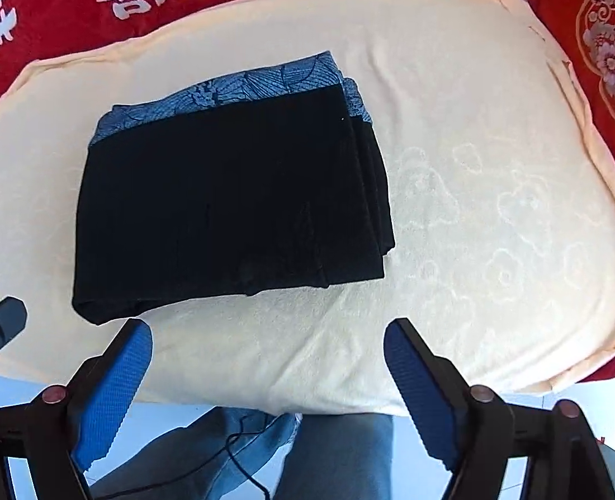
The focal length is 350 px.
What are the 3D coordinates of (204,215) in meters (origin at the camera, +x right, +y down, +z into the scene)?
(-0.076, -0.026, 0.249)

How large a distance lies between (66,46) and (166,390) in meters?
0.526

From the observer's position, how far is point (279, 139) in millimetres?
252

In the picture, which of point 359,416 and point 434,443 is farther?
point 359,416

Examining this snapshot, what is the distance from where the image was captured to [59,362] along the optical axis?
33.9 centimetres

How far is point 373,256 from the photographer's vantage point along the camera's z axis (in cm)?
23.3

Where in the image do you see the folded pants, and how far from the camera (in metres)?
[231, 208], 0.247 metres

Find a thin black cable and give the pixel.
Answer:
[255,482]

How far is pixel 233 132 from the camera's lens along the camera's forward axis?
0.258 metres

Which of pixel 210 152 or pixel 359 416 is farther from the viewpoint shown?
pixel 359 416

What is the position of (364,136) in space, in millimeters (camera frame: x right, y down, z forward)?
(47, -89, 264)

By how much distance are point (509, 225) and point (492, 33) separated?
25.1cm

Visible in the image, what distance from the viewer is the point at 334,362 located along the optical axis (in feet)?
0.999

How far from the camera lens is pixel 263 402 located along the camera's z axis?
0.331 metres

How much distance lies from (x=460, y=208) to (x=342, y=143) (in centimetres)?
13.2

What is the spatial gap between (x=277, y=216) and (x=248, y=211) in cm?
2.2

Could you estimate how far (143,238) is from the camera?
254mm

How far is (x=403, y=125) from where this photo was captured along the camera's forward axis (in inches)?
12.34

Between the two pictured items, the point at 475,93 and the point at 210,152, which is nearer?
the point at 210,152
